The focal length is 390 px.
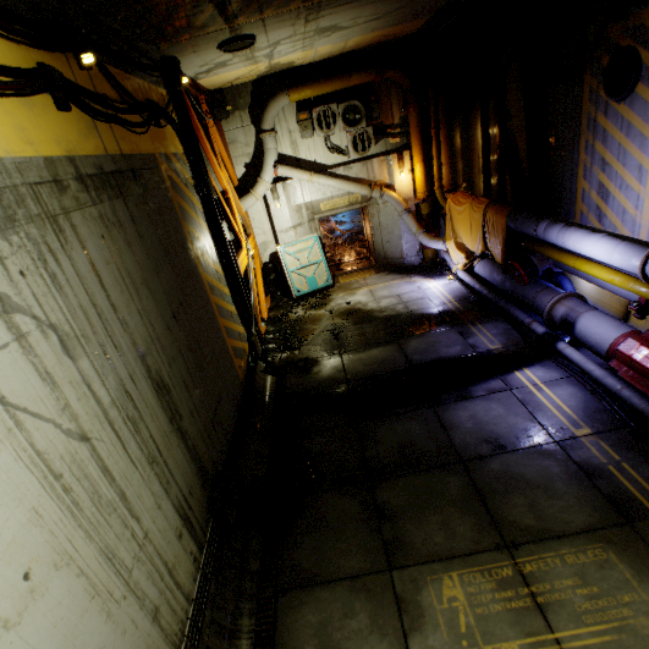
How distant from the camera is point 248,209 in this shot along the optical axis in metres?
14.5

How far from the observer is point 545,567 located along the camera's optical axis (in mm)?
4501

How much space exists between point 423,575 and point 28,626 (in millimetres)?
4114

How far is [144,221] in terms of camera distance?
5.28 m

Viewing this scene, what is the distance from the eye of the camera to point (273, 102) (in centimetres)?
1266

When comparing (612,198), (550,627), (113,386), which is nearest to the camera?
(113,386)

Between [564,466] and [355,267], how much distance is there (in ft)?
39.3

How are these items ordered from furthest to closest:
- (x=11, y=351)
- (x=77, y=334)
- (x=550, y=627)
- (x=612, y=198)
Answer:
(x=612, y=198) → (x=550, y=627) → (x=77, y=334) → (x=11, y=351)

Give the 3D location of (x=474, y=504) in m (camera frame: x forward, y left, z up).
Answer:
(5.45, -2.13, -2.56)

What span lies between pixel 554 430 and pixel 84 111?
782 centimetres

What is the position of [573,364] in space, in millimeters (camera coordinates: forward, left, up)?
(7568, -4780, -796)

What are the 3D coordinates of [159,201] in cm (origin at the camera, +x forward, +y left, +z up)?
(601, 251, 186)

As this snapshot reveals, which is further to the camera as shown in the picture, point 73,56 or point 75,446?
point 73,56

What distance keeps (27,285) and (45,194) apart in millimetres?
970

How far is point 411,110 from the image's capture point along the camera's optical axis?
43.0 ft

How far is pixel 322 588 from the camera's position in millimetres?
4813

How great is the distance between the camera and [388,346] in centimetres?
1008

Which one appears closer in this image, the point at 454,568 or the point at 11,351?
the point at 11,351

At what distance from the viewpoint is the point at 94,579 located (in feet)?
9.17

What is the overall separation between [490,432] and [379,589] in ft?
10.7

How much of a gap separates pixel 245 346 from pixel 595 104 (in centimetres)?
876

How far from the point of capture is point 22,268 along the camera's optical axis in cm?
291
